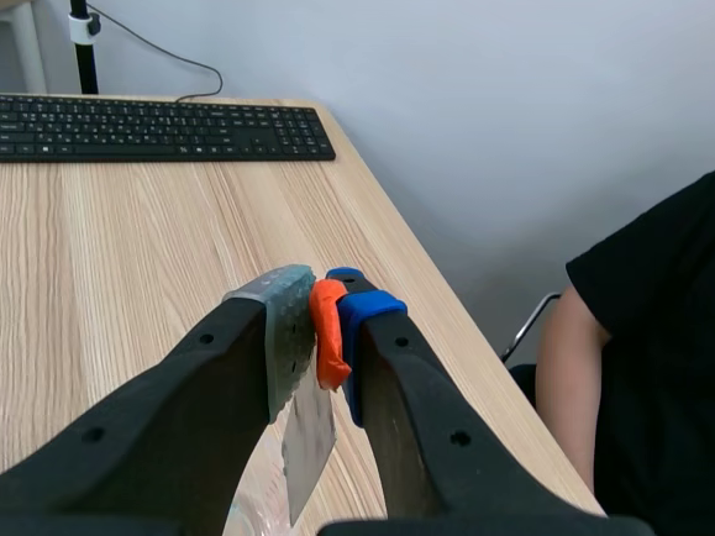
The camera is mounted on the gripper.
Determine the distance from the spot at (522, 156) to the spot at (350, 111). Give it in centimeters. 28.7 centimeters.
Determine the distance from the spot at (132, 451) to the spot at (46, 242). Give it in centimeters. 50.8 centimeters.
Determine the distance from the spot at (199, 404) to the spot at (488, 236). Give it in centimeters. 84.4 centimeters.
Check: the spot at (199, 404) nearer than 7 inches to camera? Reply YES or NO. YES.
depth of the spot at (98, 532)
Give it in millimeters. 43 millimeters.
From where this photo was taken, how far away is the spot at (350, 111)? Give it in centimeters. 79.5 centimeters.
